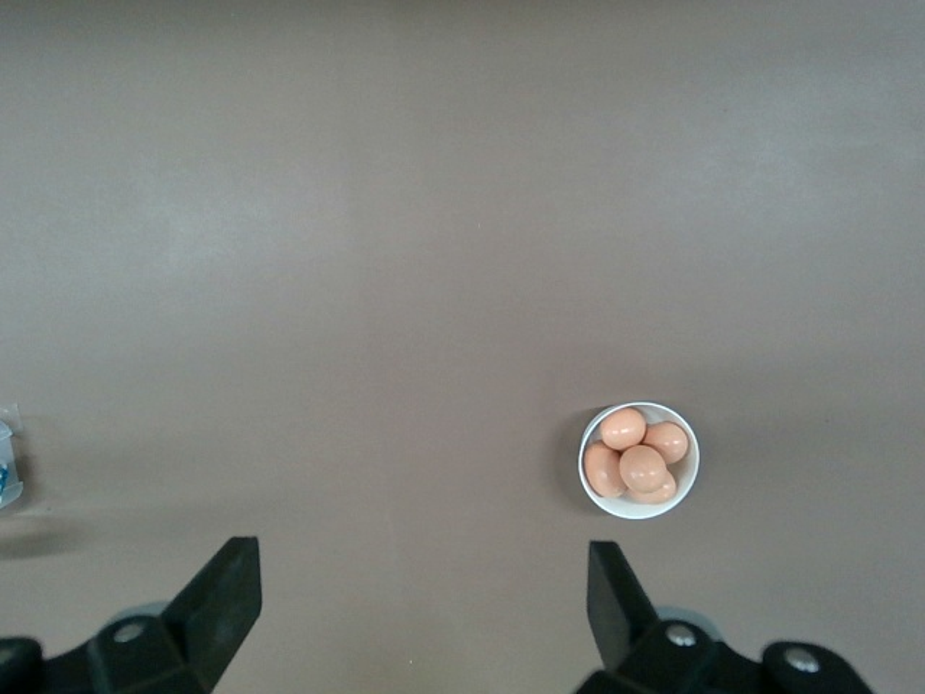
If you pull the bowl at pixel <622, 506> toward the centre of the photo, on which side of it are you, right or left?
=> left
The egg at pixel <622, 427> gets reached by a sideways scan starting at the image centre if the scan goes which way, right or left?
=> right
